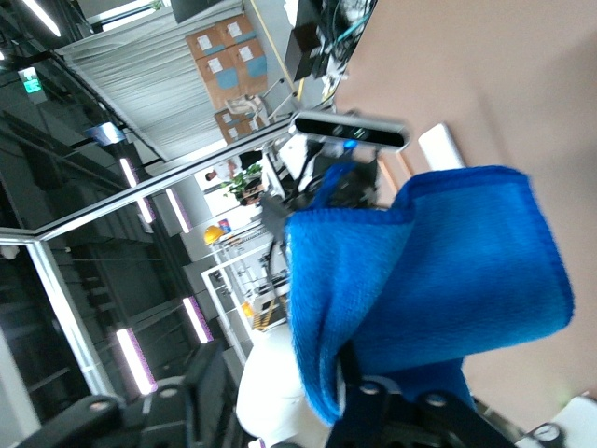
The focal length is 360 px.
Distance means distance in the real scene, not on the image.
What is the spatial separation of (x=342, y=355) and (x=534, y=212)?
10.1 cm

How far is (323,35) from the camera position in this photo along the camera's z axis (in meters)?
1.106

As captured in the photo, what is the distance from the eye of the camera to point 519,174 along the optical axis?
0.508ft

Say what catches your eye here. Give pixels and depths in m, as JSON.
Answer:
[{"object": "towel", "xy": [438, 271], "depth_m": 0.152}]

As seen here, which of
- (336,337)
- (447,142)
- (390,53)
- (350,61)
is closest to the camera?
(336,337)

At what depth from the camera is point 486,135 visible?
0.667m

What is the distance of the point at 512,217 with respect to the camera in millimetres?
154

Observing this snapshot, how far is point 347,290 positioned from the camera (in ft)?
0.471

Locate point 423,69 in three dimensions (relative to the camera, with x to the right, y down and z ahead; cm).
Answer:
(25.9, -33.1, 76.1)

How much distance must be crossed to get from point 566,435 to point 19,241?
1.550 m

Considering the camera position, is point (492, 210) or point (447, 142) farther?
point (447, 142)

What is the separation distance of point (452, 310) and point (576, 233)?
56.3 centimetres

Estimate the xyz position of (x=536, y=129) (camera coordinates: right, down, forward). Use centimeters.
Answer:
(36.8, -15.0, 55.8)

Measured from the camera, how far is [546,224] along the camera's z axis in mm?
153

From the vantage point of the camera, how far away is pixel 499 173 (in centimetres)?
15.5

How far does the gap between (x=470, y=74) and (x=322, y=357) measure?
2.165ft

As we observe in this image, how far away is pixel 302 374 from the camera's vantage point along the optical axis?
0.482 ft

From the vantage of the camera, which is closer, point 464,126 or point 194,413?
point 194,413
